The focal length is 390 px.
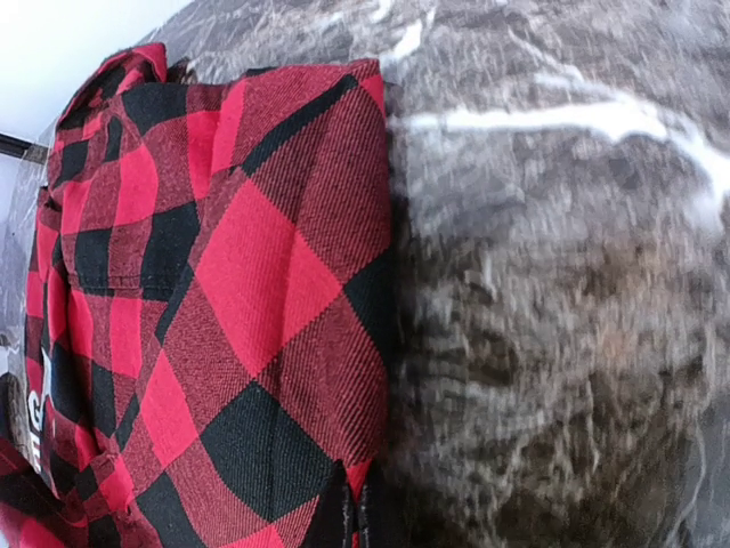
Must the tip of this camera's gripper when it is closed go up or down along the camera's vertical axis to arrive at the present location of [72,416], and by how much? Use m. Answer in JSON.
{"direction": "down", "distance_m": 0.031}

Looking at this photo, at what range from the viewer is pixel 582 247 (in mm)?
77

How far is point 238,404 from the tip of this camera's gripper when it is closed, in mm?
38

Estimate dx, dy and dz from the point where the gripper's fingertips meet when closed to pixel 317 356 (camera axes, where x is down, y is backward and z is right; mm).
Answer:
(-32, -1, -9)

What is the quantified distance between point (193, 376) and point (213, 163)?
0.07m

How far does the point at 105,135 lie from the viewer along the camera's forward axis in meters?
0.21

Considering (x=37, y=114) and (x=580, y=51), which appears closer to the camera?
(x=580, y=51)

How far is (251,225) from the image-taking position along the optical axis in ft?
0.32

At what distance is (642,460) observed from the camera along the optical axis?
63 millimetres

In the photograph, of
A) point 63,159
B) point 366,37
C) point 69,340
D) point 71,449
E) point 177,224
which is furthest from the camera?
point 63,159

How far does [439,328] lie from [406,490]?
0.143 feet

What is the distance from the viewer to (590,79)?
78mm

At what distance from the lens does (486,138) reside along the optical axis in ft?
0.30

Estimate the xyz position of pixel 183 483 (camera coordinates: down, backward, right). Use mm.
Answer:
(79, -124, -65)

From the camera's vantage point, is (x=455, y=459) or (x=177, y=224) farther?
(x=177, y=224)

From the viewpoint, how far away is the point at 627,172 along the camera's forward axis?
0.238 ft

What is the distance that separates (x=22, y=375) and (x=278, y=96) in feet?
1.43

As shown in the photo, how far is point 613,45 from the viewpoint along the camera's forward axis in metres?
0.07

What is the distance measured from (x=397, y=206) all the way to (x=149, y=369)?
0.370 ft

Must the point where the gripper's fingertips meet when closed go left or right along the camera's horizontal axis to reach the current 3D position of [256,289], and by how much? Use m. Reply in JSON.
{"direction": "left", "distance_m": 0.026}

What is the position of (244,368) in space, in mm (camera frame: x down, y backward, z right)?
(25, -102, -30)

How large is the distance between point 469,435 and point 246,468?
0.211 feet

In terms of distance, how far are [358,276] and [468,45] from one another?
2.94 inches

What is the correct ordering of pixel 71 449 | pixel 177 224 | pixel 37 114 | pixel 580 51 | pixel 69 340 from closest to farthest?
1. pixel 580 51
2. pixel 177 224
3. pixel 71 449
4. pixel 69 340
5. pixel 37 114

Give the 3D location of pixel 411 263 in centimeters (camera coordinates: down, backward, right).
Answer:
(-0.3, -9.9, 1.4)

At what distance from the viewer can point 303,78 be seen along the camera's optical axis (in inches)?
4.45

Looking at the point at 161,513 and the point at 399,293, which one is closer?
the point at 399,293
